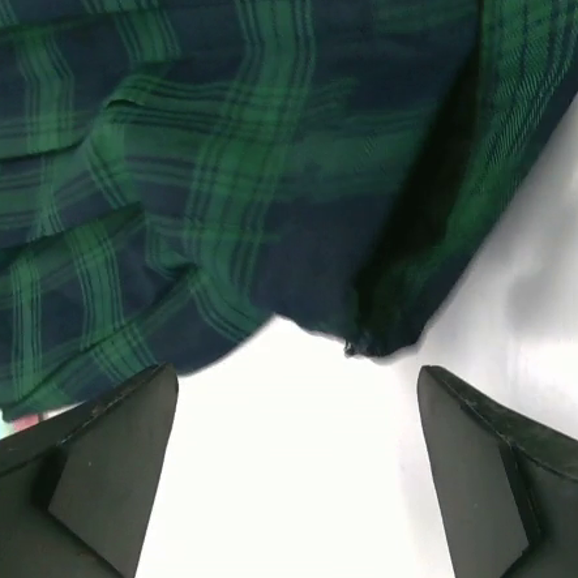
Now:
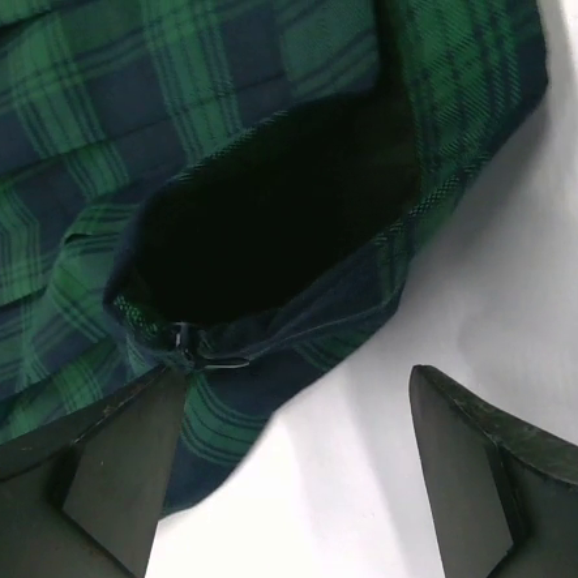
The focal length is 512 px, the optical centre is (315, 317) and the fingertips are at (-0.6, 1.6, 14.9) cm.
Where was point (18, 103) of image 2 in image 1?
out of view
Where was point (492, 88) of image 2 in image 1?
[552, 50]
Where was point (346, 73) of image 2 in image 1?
[439, 14]
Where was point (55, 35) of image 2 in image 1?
out of view
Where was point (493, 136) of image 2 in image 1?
[543, 96]
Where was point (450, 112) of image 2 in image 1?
[512, 64]
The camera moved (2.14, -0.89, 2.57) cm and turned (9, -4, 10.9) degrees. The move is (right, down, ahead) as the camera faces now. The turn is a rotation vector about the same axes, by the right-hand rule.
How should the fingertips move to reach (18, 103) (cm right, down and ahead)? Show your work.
In image 1: out of view, so can't triangulate
Depth ≈ 24.4 cm
Right of the camera ≈ -14.3 cm
Down from the camera ≈ -10.3 cm
Offset = (right, down, depth) - fingertips = (-14.3, -10.3, 24.4) - (-0.6, 1.6, 14.9) = (-13.7, -11.9, 9.5) cm
Between the fingers? no
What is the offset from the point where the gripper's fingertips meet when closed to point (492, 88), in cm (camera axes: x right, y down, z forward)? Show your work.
In image 1: (552, 50)
Lens distortion: small
With the camera's turn undone = (552, 50) rotated by (-9, 4, -10.9) degrees = (532, 98)
Disparity in x = 532 - 492 = 40 px
Pixels from centre = 532 - 315 = 217 px
Depth = (focal length · move right - pixels from centre · move ahead) / disparity = (512 · 2.14 - 217 · 2.57) / 40 = (1095.68 - 557.69) / 40 = 537.99 / 40 = 13.4 cm
Right of the camera = (x - centre x) · depth / focal length = (492 - 315) · 13.4 / 512 = 4.6 cm
Down from the camera = (y - centre y) · depth / focal length = (88 - 317) · 13.4 / 512 = -6.0 cm
Offset = (right, down, depth) - fingertips = (4.6, -6.0, 13.4) - (-0.6, 1.6, 14.9) = (5.2, -7.6, -1.5) cm
Between the fingers? no
